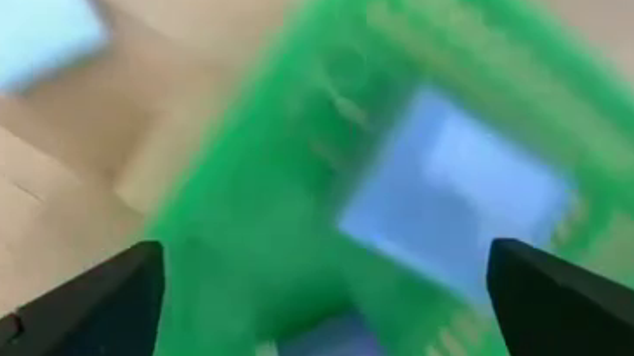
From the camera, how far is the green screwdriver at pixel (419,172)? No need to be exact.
No green screwdriver in view, so I can't say.

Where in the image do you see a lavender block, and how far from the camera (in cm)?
(457,190), 15 cm

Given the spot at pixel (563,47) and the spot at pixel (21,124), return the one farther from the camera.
Farther: the spot at pixel (21,124)

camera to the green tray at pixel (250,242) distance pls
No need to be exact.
17 cm, roughly.

